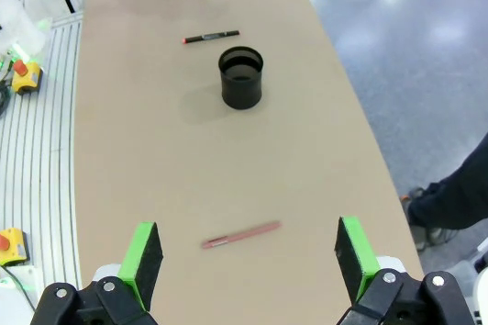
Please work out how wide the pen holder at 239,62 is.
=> 7.1cm
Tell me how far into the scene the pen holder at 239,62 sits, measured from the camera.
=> 62.8cm
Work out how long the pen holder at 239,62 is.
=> 12.4cm
